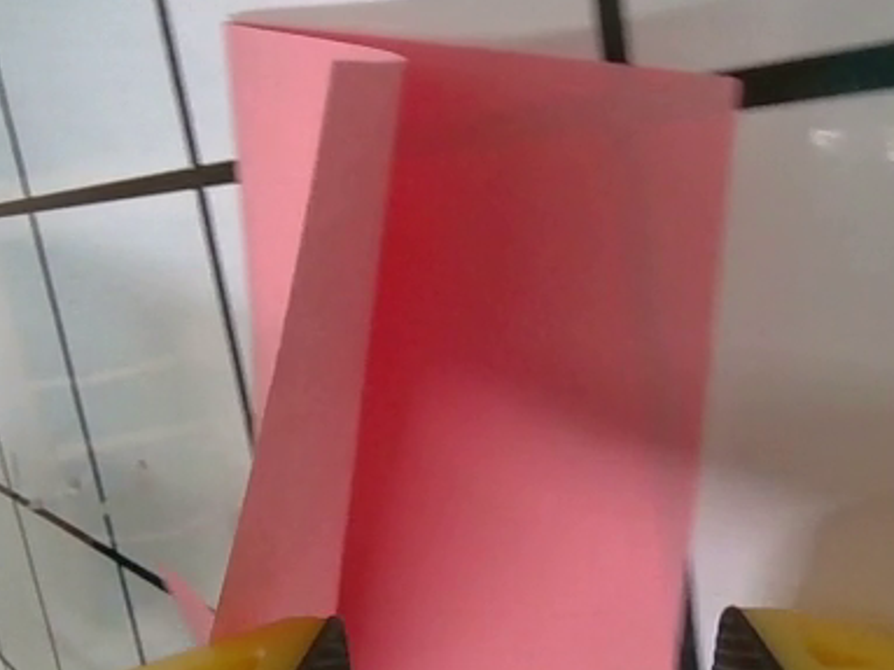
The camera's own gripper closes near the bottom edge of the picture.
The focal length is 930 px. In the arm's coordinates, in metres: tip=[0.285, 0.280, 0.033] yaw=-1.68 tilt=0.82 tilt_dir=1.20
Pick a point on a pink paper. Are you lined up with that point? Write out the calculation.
Pink paper: at (484, 250)
Spot straight below the gripper: (661, 581)
Error right in the picture ≈ -0.023 m
Error up in the picture ≈ 0.037 m
Picture right, in the arm's axes = (cos(yaw), sin(yaw)) = (cos(-1.68), sin(-1.68)) = (-0.109, -0.994)
Picture up, in the arm's axes = (-sin(yaw), cos(yaw)) = (0.994, -0.109)
Move = error right * picture right + error up * picture up = -0.023 * (-0.109, -0.994) + 0.037 * (0.994, -0.109) = (0.039, 0.019) m
Goal = tip + move = (0.285, 0.280) + (0.039, 0.019) = (0.324, 0.299) m
Length of the move = sqrt(0.039^2 + 0.019^2) = 0.043 m
Lined up (within 0.02 m)? 0.043 >= 0.02, so no
